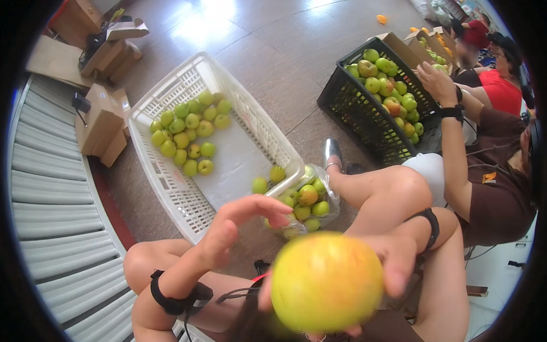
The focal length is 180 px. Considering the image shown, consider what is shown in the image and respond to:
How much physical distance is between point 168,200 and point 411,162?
66.1cm

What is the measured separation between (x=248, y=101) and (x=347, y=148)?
48.5 cm

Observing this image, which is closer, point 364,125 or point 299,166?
point 299,166

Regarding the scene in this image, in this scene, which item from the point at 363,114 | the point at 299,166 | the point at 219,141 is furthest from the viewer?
the point at 219,141

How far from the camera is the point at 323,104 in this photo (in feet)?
2.316

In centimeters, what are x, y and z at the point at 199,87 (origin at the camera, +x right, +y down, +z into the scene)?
(-30.4, -33.5, 61.2)

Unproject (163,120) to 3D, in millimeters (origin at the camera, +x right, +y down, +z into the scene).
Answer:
(-417, -188, 551)

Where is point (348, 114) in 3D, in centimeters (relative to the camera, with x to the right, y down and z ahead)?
(30.2, -22.7, 64.1)

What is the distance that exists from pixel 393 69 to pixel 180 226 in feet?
3.012

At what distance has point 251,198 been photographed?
18.2cm

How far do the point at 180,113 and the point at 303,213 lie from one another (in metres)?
0.590

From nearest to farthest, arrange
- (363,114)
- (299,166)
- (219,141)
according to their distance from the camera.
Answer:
(299,166) → (363,114) → (219,141)

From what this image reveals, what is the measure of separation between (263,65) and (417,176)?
0.806m

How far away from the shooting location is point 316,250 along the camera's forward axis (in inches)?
2.99

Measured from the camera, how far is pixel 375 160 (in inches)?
27.42

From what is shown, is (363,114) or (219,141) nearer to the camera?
(363,114)

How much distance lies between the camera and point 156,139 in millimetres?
519

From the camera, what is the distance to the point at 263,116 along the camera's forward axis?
1.423 ft

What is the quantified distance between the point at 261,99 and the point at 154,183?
0.559m

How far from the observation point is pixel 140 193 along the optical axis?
0.677m

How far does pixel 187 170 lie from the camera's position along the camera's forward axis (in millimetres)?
648

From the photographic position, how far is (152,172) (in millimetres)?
426
